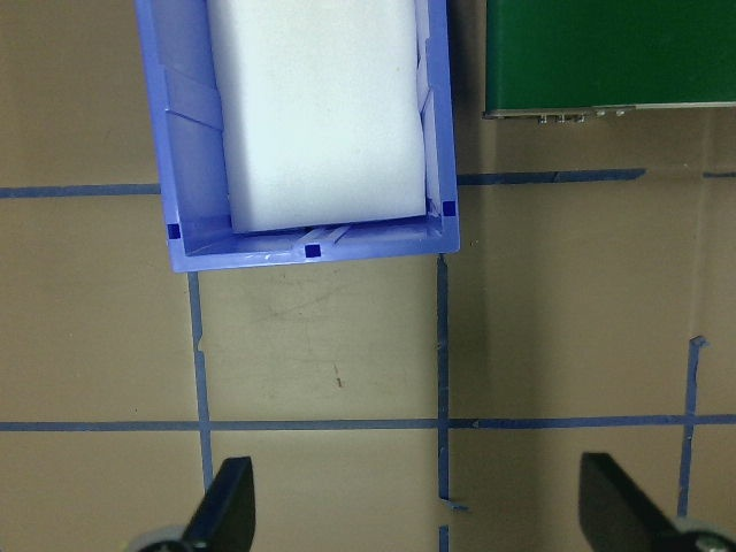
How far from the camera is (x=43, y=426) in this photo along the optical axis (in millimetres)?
559

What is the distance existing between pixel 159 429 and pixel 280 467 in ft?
0.431

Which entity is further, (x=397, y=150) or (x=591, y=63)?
(x=397, y=150)

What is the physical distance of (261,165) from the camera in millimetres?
459

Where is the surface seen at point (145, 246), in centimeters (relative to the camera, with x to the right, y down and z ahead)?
(-22.2, -2.9, 51.9)

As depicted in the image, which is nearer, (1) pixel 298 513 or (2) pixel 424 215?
(2) pixel 424 215

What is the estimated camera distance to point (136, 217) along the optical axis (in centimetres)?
51.5

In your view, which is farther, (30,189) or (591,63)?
(30,189)

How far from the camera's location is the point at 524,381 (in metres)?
0.521

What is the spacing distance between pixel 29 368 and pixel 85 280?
0.117 m

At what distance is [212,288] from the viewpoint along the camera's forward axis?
1.714 ft

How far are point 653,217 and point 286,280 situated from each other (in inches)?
13.66

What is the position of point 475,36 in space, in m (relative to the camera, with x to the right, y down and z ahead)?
(0.091, -0.212, 0.468)

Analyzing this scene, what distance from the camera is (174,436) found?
553 mm

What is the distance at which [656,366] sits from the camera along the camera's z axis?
51.2 cm

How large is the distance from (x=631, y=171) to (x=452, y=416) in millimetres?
286

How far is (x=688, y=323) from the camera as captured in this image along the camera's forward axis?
503 millimetres

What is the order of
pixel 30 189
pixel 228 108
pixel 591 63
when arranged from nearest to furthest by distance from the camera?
pixel 591 63 < pixel 228 108 < pixel 30 189

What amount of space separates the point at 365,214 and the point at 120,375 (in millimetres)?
307

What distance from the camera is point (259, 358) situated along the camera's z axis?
53.3 cm

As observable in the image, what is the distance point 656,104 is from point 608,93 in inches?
1.44

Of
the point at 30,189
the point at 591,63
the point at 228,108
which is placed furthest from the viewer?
the point at 30,189

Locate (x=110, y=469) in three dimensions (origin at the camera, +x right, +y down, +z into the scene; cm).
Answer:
(-27.8, 20.5, 56.4)
